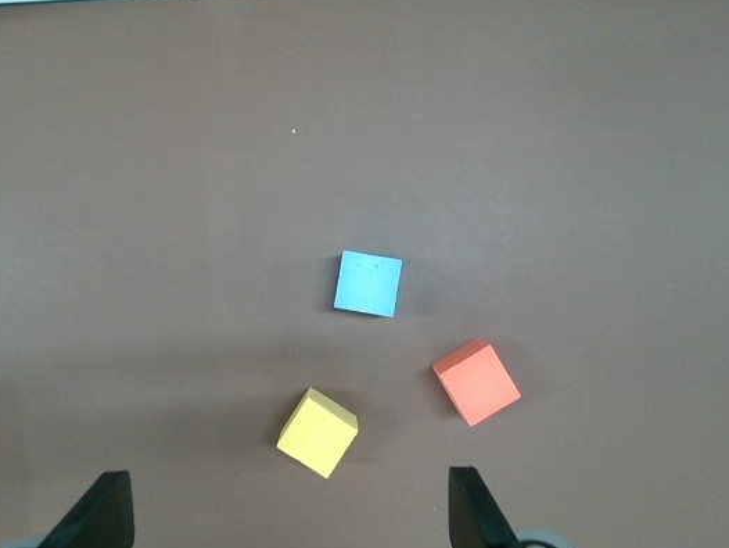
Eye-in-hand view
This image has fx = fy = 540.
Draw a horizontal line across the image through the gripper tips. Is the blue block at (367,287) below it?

No.

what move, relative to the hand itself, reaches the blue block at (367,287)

Right by 56 millimeters, up by 10 millimeters, forward by 383 millimeters.

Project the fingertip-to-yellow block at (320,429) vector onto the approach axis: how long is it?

366 millimeters.

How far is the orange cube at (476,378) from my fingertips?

419 millimeters.

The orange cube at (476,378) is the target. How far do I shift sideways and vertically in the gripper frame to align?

Right by 167 millimeters, down by 82 millimeters.

